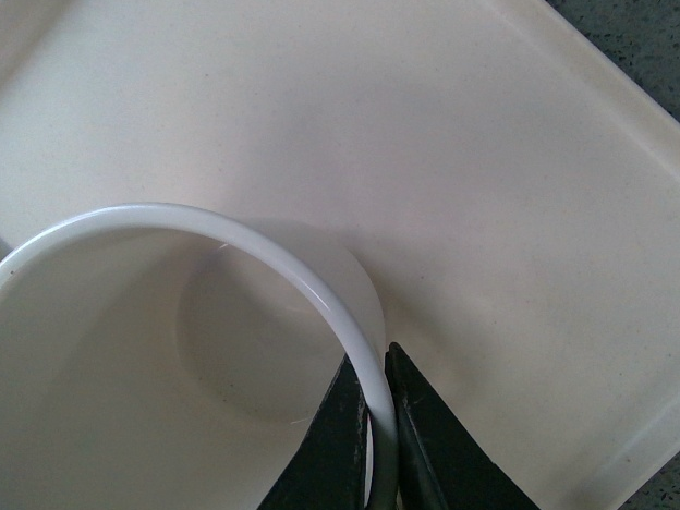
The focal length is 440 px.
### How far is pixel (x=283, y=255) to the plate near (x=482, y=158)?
12.1 centimetres

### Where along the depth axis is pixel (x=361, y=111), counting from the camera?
16.7 centimetres

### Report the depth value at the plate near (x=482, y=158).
16.6 centimetres

